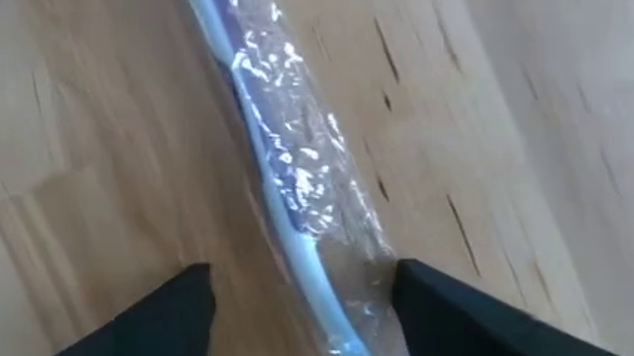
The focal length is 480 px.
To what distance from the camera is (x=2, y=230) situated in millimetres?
83

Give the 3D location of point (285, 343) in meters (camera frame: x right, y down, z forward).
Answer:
(-0.006, 0.033, 0.093)

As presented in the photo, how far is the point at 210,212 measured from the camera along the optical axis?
8.8cm

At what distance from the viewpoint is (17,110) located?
8.2cm

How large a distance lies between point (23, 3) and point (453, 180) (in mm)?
85

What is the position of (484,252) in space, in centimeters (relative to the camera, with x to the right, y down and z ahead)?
(3.2, 1.5, 9.6)

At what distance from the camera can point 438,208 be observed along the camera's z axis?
94 mm

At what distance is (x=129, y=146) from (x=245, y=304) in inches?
1.46

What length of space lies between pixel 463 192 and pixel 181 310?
0.185ft

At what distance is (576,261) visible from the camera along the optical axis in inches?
3.89

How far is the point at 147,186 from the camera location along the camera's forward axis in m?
0.09

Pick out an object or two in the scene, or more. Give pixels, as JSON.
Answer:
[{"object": "loose wrapped toothbrush", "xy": [294, 198]}]

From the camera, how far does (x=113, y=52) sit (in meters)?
0.08

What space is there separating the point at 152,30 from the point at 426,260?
6.7 cm

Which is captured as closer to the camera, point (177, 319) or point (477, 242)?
point (177, 319)

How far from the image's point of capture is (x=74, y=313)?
0.09m
